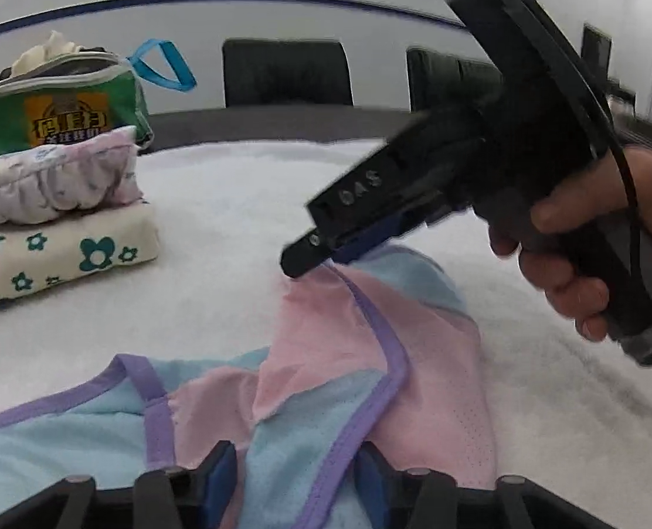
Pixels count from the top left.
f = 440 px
Operator: What's the camera's distance to point x=21, y=373? Answer in inches.
Robot: It's 7.3 inches away.
Operator: What's the camera's distance to point x=42, y=521? Answer in inches.
Robot: It's 2.4 inches away.
Operator: What's the camera's distance to point x=52, y=330? Answer in inches.
Robot: It's 8.7 inches away.
Operator: What's the camera's distance to point x=466, y=220? Answer in inches.
Robot: It's 16.4 inches away.
Operator: What's the camera's distance to point x=67, y=239? Answer in inches.
Robot: It's 9.6 inches away.
Operator: What's the camera's distance to point x=23, y=367? Answer in inches.
Robot: It's 7.5 inches away.
Operator: I'm checking: point x=216, y=57 further than 200 inches from the camera? True or false?
Robot: false
